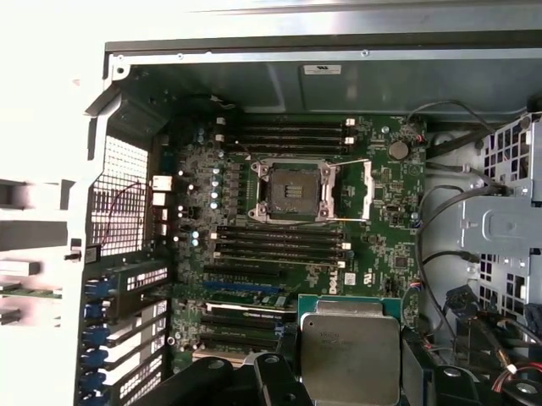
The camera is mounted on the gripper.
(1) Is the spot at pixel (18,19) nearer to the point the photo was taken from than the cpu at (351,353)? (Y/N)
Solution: N
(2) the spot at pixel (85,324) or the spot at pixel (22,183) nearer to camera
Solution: the spot at pixel (85,324)
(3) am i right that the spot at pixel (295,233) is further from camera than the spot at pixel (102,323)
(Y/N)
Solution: Y
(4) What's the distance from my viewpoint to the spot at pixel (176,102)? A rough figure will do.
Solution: 0.38 m
